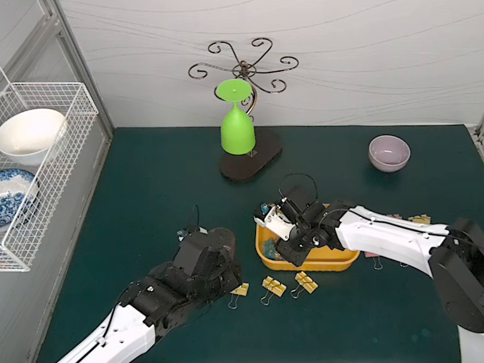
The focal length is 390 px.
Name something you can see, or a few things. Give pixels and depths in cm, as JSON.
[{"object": "green plastic goblet", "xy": [238, 132], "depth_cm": 91.4}, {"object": "lilac ceramic bowl", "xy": [388, 153], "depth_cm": 114.6}, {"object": "blue patterned ceramic plate", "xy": [0, 194], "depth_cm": 66.6}, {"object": "dark metal cup stand", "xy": [222, 65], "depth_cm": 93.9}]
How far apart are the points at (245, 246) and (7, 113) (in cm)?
55.2
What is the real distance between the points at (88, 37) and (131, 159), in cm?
35.0
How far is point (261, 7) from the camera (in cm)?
96.1
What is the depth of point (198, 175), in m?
1.127
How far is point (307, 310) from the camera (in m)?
0.886
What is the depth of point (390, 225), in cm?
59.8
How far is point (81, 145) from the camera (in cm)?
75.6
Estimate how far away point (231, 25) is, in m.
1.002
